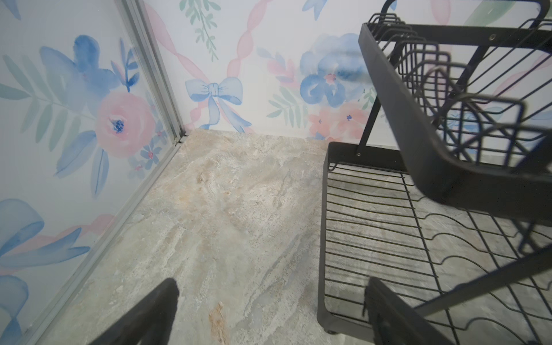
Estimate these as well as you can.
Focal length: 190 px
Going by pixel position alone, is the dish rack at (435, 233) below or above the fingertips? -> The dish rack at (435, 233) appears above the fingertips in the picture.
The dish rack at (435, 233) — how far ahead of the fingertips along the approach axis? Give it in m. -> 0.179 metres from the fingertips.
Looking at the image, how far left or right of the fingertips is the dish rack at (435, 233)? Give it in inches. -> For the dish rack at (435, 233): 10.8 inches to the right.
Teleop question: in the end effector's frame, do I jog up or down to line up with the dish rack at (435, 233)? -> To aim directly at the dish rack at (435, 233), the end effector must shift, in its own frame, down.
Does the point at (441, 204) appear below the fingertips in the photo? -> No.
